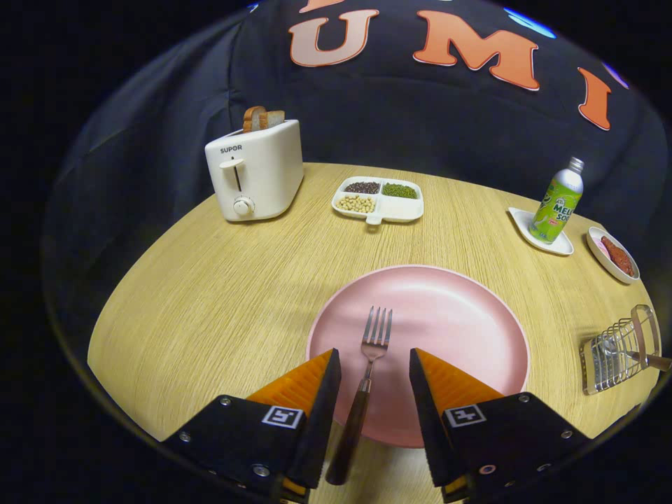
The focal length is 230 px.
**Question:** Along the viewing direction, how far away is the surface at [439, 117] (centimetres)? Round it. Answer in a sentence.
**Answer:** The z-distance from the camera to the surface at [439, 117] is 49 centimetres.

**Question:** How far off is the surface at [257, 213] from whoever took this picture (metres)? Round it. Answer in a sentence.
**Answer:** In this image, the depth of the surface at [257, 213] is roughly 0.35 metres.

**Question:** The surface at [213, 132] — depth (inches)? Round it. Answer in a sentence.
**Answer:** The surface at [213, 132] sits 27 inches from the camera.

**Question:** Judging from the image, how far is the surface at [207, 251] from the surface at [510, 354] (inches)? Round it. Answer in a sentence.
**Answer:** Between the surface at [207, 251] and the surface at [510, 354], the distance is 17 inches.

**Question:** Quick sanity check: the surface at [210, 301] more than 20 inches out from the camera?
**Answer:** nope

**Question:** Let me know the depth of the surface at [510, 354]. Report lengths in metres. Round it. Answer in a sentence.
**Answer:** The camera is separated from the surface at [510, 354] by 0.15 metres.

